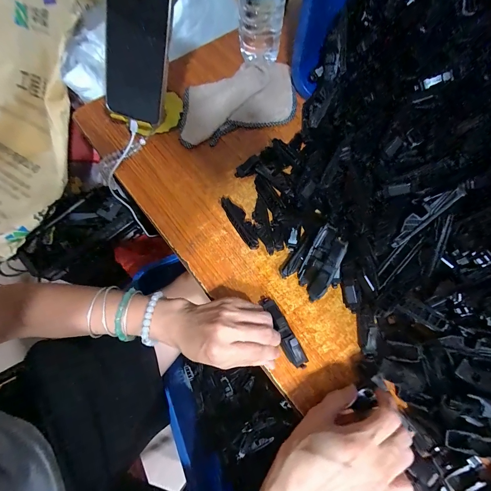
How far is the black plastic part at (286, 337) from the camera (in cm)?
29.9
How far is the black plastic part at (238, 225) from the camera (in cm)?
35.6
